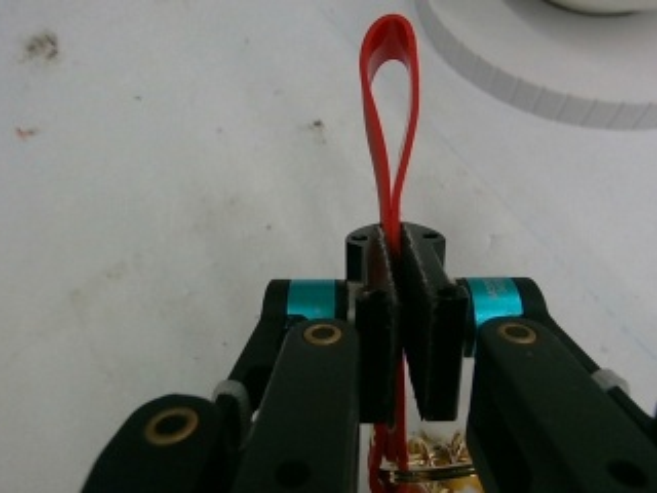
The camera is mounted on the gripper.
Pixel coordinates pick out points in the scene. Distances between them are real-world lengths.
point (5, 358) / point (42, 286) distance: 2.8 centimeters
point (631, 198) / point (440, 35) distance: 10.7 centimeters
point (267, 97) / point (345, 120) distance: 3.9 centimeters
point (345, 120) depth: 19.3 centimeters
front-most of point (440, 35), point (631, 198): Point (631, 198)
